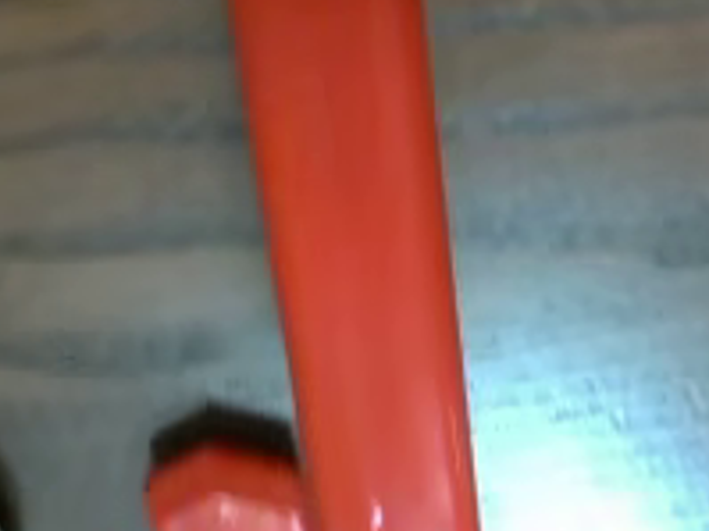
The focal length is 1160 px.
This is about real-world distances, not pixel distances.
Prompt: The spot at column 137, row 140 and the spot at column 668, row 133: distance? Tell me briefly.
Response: 76mm

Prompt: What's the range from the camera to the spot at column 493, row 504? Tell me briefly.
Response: About 186mm from the camera.

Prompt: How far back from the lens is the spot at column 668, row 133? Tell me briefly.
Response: 165mm or so.

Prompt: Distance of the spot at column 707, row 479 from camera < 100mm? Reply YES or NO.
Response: NO

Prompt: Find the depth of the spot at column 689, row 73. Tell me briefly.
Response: That's 162mm.

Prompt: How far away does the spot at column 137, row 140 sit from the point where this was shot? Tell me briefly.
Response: It's roughly 164mm from the lens.

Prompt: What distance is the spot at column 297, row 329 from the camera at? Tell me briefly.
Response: I'd say 134mm.

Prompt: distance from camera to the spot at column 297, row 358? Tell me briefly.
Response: Around 135mm.

